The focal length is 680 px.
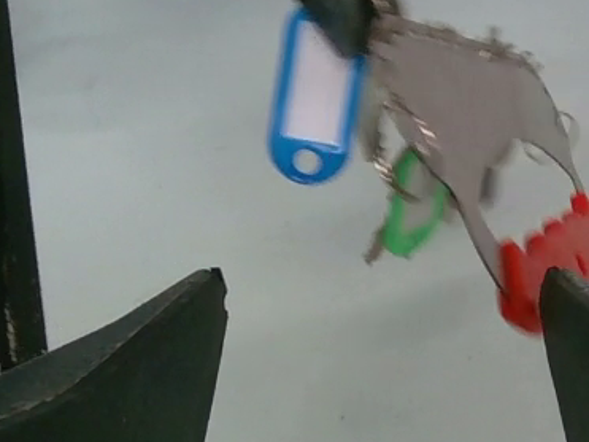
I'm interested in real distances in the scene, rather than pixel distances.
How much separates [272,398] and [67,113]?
0.253 metres

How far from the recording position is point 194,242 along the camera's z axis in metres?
0.452

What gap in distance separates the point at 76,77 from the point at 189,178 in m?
0.125

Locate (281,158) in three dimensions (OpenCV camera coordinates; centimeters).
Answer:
(-0.3, -1.7, 18.2)

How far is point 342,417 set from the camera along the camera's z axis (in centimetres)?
39.4

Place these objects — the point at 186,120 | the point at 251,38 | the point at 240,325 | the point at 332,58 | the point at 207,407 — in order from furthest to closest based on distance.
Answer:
the point at 251,38
the point at 186,120
the point at 240,325
the point at 332,58
the point at 207,407

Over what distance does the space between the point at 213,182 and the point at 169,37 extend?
143 mm

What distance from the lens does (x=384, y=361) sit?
411 mm

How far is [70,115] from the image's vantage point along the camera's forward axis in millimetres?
503

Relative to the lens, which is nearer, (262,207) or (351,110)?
(351,110)

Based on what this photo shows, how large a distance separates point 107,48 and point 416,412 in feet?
1.160

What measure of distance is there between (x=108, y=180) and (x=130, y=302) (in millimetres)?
92

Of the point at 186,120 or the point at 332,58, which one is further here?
the point at 186,120

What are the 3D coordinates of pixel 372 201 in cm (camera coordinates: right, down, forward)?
(5.5, -1.4, 47.2)

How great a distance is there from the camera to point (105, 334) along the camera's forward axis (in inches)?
4.26

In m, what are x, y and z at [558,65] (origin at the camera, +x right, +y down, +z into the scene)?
(0.222, -0.130, 0.548)

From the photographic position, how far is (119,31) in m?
0.549

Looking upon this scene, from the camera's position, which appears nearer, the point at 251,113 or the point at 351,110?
the point at 351,110

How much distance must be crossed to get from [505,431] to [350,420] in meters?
0.092

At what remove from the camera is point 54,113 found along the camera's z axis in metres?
0.504

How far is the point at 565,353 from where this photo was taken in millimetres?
122

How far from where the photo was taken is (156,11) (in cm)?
56.2

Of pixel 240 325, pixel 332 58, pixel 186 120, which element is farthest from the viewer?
pixel 186 120
